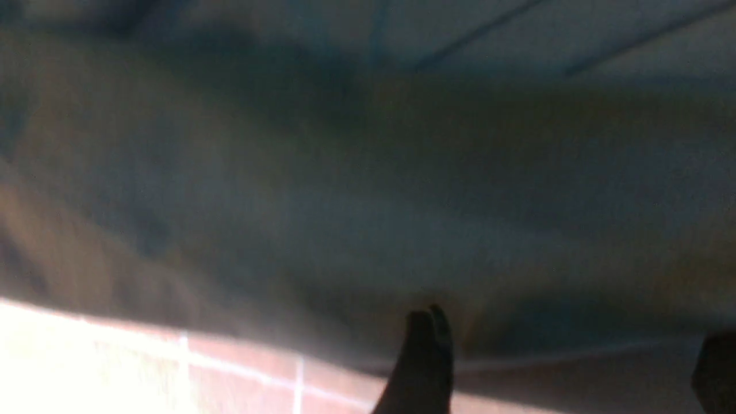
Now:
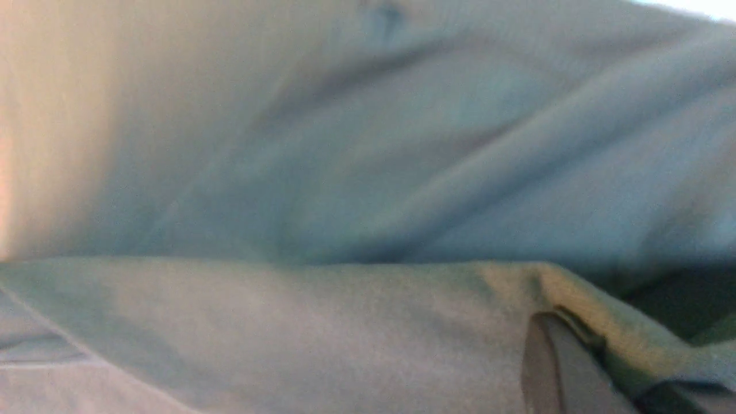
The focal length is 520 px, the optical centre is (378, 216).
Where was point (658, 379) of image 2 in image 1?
on the gripper
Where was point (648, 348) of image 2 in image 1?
moved
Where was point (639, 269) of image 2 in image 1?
out of view
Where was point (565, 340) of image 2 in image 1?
on the gripper
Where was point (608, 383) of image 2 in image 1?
on the gripper
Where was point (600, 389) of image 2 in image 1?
on the gripper
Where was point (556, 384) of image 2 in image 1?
on the gripper
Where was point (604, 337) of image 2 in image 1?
on the gripper
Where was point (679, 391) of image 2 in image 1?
on the gripper
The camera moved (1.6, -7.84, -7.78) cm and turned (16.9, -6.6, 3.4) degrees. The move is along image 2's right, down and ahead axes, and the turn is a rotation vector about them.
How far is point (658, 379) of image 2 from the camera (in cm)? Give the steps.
Match in image 1: it moves with the camera, so can't triangulate
Depth ≈ 8.6 cm
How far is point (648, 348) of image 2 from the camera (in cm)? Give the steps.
Match in image 1: it moved, so can't triangulate
Depth ≈ 9.2 cm
